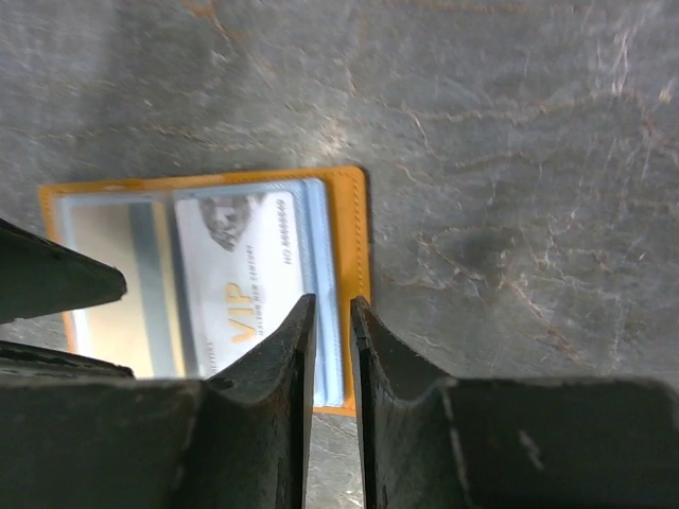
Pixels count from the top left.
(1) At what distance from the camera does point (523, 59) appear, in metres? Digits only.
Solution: 0.138
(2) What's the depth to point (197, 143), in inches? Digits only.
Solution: 7.0
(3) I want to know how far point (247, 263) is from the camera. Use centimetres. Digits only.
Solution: 17.4
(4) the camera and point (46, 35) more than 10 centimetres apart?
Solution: Yes.
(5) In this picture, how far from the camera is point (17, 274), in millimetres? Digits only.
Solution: 150
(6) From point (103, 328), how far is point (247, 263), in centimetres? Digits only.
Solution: 8.8
